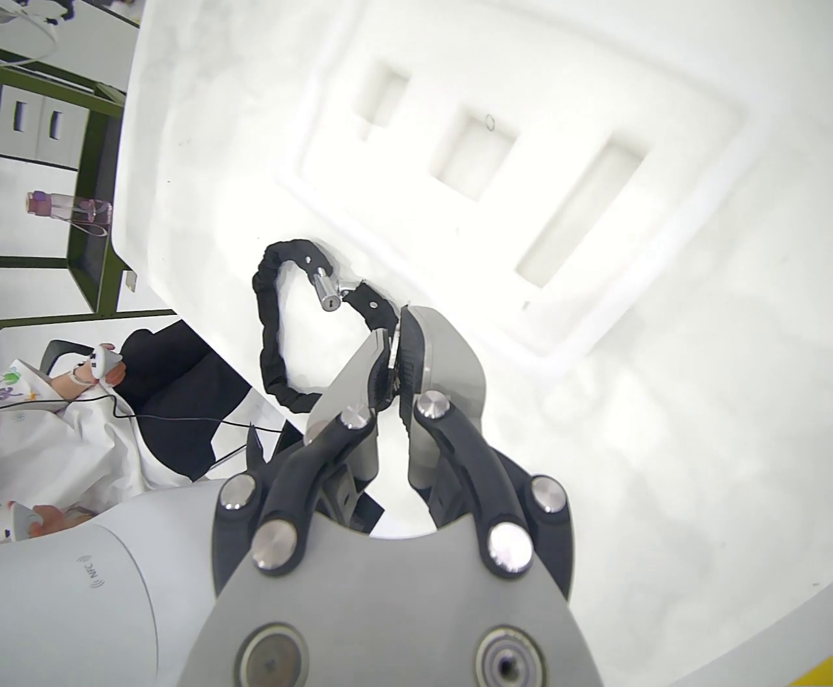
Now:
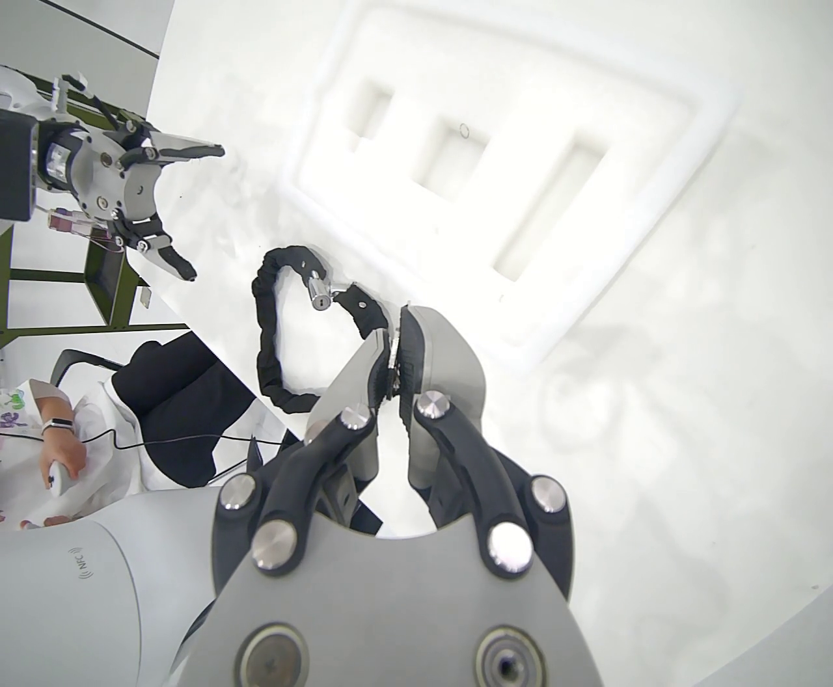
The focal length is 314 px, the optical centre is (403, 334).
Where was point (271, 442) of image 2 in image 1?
[271, 430]
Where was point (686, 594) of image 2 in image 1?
[695, 592]
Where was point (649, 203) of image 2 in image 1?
[690, 213]
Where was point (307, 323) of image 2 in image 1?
[312, 320]
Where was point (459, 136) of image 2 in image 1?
[483, 128]
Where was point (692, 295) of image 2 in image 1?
[721, 306]
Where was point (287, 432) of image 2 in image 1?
[287, 422]
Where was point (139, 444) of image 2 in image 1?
[136, 435]
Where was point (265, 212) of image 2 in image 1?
[264, 201]
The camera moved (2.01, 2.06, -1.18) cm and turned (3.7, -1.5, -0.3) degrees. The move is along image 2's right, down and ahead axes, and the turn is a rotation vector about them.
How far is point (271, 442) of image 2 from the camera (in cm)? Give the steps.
In image 1: (271, 430)
Lens distortion: small
Corrected for the turn = (271, 430) rotated by (-3.7, 1.5, 0.3) degrees = (277, 451)
Parallax in y = 451 - 442 = 9 px, too small to triangulate
Depth: about 77.0 cm
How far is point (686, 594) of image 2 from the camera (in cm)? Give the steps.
In image 1: (695, 592)
Lens distortion: too large to triangulate
Depth: about 20.5 cm
